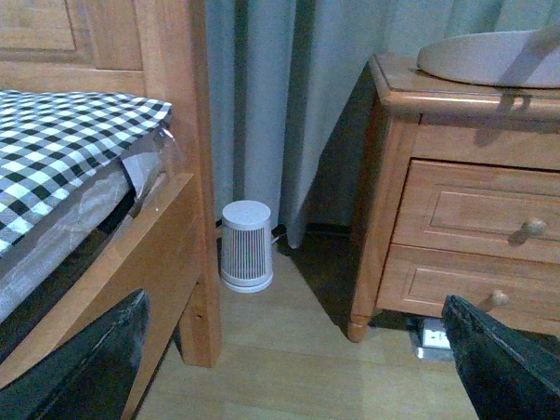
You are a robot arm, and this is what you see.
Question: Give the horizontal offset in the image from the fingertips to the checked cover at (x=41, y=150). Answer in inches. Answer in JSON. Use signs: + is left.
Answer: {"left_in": 6.8}

